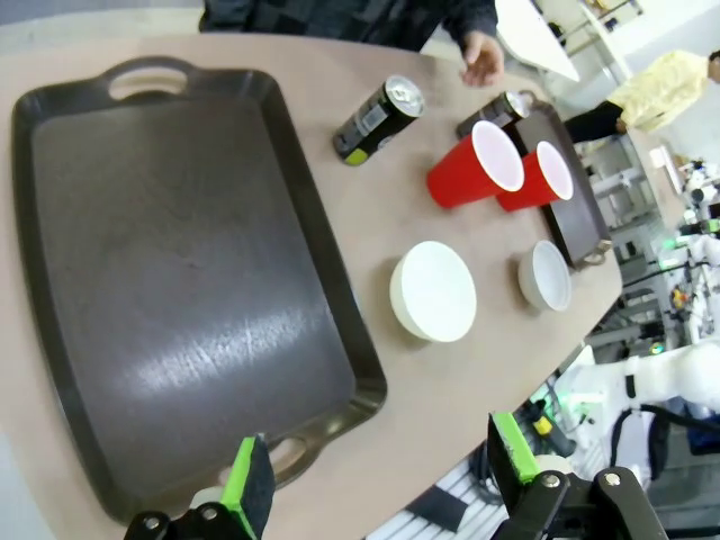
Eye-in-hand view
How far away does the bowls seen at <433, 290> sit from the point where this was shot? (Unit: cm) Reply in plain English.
Maybe 45.1 cm.
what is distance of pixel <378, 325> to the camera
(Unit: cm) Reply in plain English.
I'd say 43.0 cm.
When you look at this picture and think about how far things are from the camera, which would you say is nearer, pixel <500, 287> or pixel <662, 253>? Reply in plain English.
I'd say pixel <500, 287>.
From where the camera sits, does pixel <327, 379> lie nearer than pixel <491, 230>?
yep
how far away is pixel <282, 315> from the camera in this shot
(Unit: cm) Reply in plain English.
That's 38.0 cm.
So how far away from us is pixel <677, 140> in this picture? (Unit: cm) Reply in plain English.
Roughly 265.1 cm.
